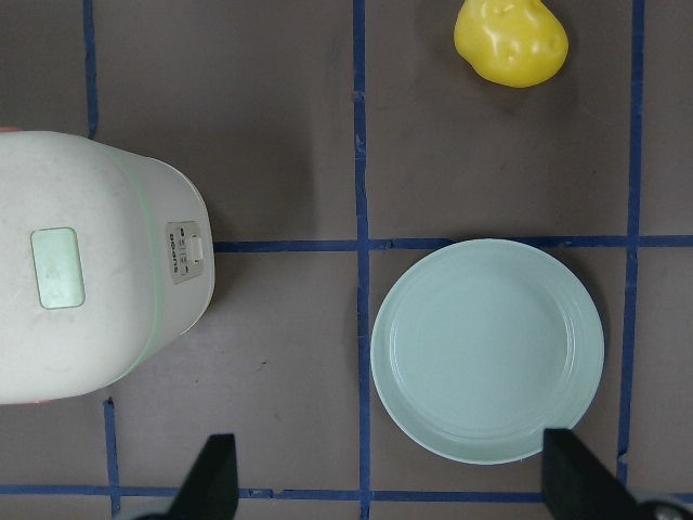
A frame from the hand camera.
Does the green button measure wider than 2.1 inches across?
no
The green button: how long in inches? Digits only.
1.7
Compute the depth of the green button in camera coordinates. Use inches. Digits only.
11.1
